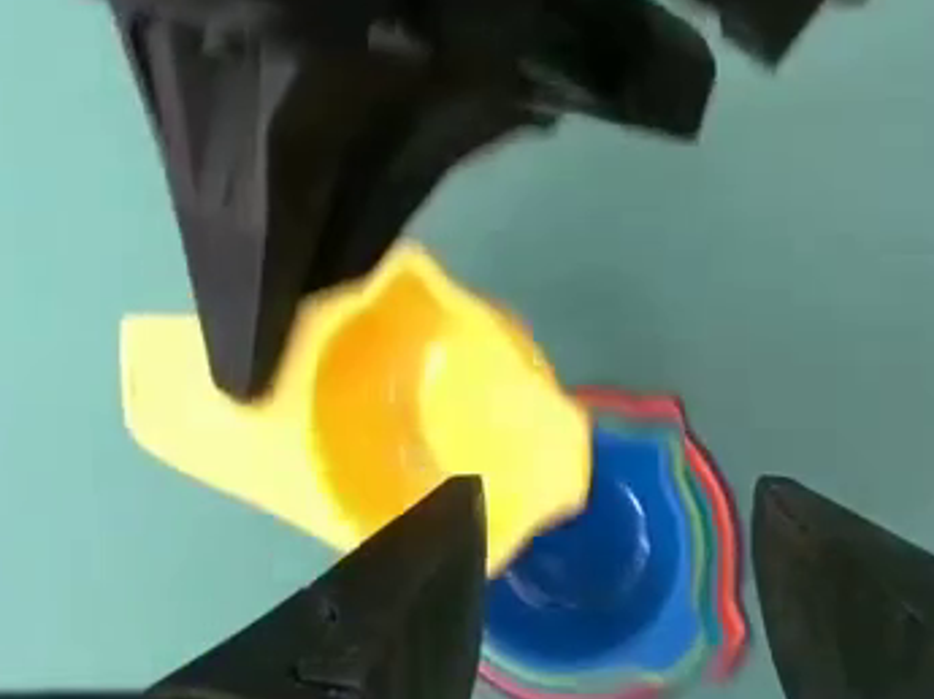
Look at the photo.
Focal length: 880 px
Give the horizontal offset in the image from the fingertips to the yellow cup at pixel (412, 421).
left by 1.4 in

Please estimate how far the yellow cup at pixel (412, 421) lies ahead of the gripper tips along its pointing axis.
approx. 2.6 in

